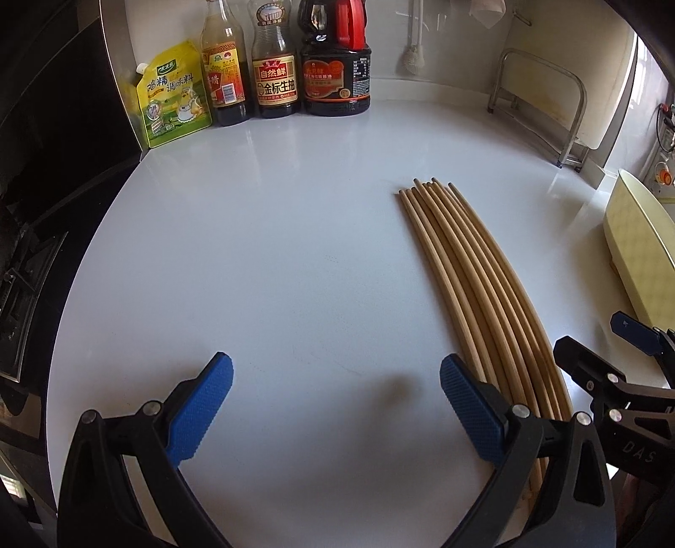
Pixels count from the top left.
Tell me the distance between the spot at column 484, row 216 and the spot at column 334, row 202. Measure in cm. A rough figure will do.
Approx. 13 centimetres
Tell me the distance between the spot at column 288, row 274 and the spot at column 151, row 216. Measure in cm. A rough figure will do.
Approx. 18 centimetres
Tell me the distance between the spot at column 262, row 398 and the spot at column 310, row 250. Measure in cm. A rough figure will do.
Approx. 10 centimetres
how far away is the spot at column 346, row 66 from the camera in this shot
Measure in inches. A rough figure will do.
Approx. 10 inches
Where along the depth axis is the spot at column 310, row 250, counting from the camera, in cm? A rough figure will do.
Approx. 17 centimetres
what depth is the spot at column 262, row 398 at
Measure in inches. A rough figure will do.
Approx. 5 inches
